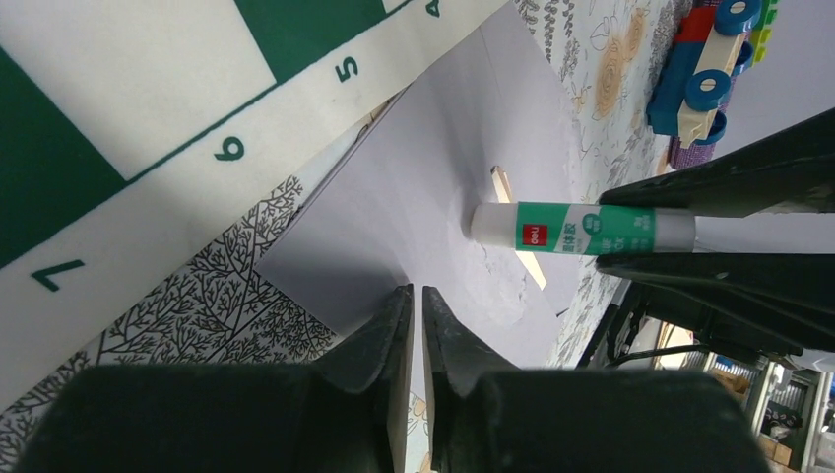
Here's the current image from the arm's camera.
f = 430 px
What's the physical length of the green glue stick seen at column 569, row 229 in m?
0.078
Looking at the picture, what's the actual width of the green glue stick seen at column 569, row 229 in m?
0.018
